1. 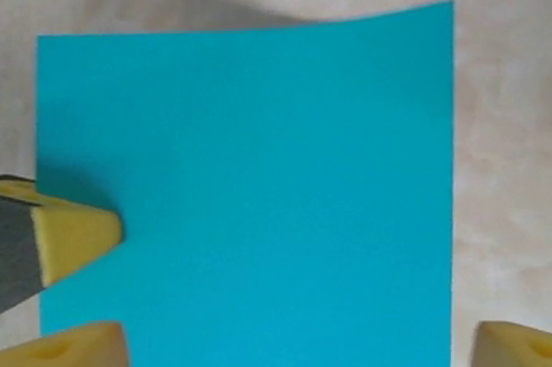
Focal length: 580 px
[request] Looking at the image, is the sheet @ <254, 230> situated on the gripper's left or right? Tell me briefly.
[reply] Left, as far as I can tell.
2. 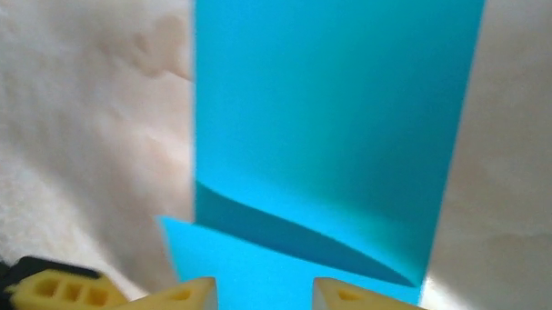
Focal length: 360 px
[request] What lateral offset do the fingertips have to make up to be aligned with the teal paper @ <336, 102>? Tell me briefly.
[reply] Something like 21 millimetres to the right.
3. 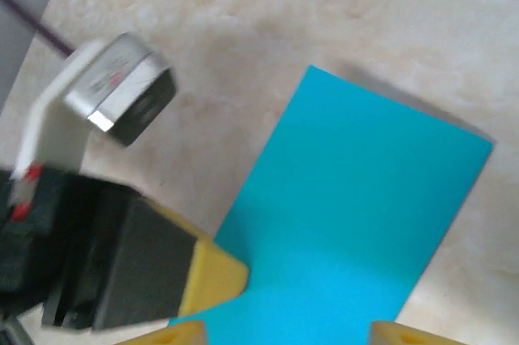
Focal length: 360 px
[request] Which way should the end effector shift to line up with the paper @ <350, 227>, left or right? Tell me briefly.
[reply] Right, no doubt.
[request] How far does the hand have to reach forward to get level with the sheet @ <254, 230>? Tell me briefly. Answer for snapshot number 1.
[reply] Looks like 138 millimetres.
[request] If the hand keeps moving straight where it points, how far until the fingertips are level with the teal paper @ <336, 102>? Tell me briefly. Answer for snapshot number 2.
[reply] Around 35 millimetres to go.
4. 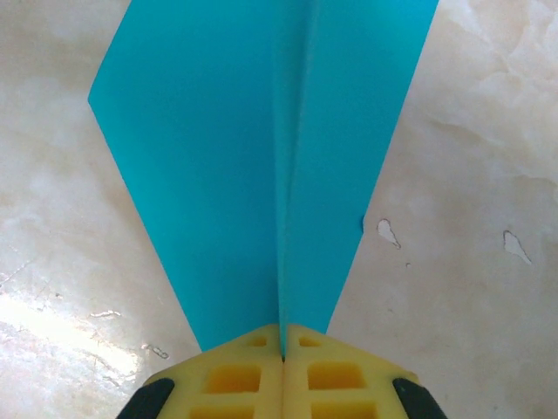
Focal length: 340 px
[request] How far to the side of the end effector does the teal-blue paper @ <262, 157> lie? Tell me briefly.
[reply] Probably 6 millimetres to the left.
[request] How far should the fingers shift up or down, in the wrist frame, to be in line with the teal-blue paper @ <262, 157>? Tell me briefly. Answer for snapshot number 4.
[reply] Moving 39 millimetres up aligns it.
